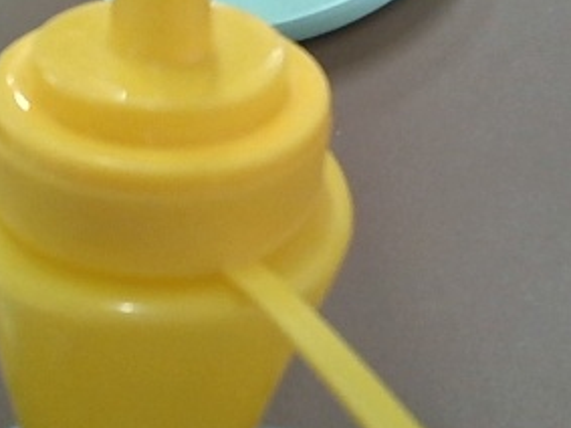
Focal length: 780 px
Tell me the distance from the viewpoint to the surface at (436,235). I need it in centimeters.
26.8cm
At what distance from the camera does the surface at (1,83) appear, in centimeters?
7.5cm
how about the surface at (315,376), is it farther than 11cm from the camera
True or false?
true
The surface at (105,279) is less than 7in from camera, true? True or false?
true
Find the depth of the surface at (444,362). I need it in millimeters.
238mm
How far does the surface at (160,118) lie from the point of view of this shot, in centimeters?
7.2cm
